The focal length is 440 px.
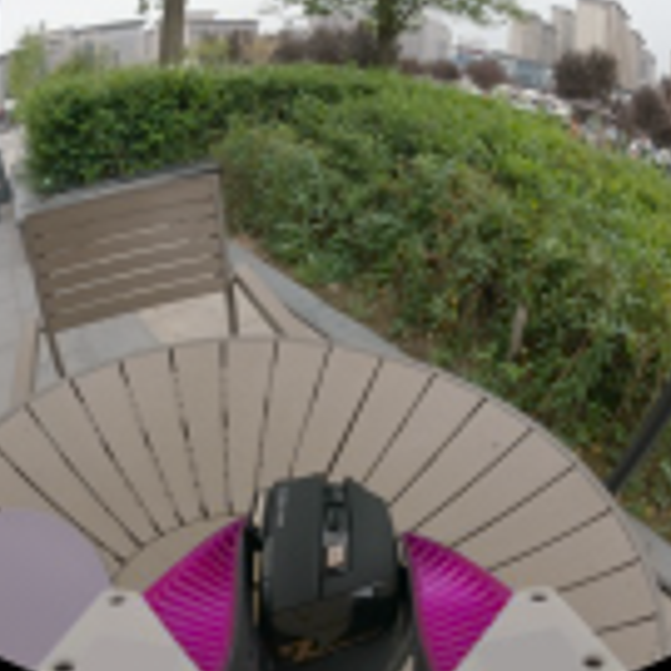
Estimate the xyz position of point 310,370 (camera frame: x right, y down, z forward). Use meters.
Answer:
(-0.032, 0.044, 0.552)

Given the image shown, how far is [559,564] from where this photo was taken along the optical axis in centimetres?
33.6

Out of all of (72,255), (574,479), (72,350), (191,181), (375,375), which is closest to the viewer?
(574,479)

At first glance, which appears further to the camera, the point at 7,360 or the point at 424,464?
the point at 7,360

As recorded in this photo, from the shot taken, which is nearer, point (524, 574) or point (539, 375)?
point (524, 574)

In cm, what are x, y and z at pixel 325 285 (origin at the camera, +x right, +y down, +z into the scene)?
(-5.3, -26.9, 232.8)

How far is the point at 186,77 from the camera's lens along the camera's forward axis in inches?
111.11

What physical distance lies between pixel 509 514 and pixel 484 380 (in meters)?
1.41

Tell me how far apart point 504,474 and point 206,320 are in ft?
5.69

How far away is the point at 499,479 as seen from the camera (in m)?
0.42

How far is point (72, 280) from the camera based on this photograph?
0.86 m

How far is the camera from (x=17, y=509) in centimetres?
32.4

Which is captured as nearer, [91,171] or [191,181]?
[191,181]

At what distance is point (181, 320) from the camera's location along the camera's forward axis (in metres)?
1.94

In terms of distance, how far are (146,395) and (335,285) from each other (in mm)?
1862

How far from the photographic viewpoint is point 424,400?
20.56 inches

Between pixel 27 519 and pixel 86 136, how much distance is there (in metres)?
3.16

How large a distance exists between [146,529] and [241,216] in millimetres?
2580

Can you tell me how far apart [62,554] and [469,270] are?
1.74 meters

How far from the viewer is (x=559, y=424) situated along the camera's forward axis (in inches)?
58.91

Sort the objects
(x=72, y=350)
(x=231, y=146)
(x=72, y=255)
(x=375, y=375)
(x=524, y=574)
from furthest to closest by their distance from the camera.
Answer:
(x=231, y=146), (x=72, y=350), (x=72, y=255), (x=375, y=375), (x=524, y=574)

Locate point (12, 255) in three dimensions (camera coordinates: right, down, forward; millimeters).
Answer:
(-2396, -644, 2530)

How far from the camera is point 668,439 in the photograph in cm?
115.5
